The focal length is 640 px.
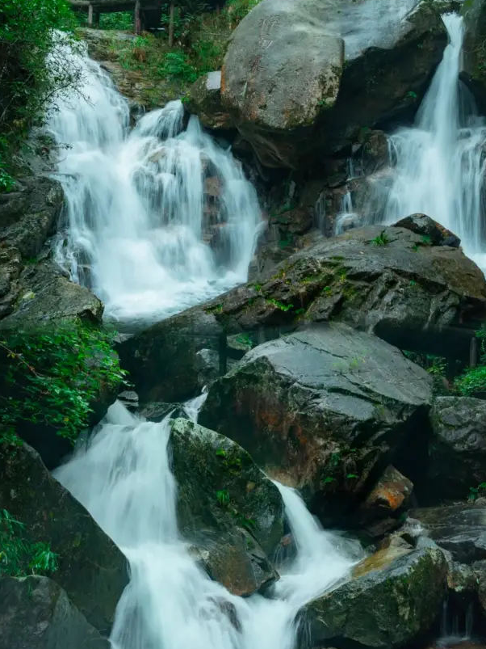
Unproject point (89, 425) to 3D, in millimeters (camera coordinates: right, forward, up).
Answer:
(-1692, 7067, -1110)

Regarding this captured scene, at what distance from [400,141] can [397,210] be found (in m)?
2.00

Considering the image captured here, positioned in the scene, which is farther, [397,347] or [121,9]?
[121,9]

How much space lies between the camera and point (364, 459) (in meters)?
6.73

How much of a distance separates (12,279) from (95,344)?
4.25m

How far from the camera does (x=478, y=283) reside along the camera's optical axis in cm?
943

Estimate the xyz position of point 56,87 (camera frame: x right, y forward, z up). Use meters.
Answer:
(-3.83, 13.25, 4.87)

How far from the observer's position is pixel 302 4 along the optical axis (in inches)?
552

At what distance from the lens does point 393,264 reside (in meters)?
9.09

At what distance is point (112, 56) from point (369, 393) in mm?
15361

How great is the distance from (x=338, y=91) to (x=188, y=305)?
17.3 feet

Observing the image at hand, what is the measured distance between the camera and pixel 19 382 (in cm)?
546

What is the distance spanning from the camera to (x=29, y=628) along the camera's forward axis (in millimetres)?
4175

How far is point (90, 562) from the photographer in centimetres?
502

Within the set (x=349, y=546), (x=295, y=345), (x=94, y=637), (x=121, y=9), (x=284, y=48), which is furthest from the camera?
(x=121, y=9)

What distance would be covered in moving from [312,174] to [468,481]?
852 centimetres

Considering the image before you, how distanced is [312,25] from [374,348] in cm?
857

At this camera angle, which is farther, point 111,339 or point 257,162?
point 257,162

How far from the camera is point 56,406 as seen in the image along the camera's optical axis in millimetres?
5524

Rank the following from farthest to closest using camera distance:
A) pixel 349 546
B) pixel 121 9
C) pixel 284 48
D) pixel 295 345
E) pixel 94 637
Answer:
1. pixel 121 9
2. pixel 284 48
3. pixel 295 345
4. pixel 349 546
5. pixel 94 637

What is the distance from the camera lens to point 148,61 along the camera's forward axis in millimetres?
18904

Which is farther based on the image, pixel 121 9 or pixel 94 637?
pixel 121 9

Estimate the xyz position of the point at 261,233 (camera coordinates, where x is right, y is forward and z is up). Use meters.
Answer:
(0.41, 14.34, 2.02)
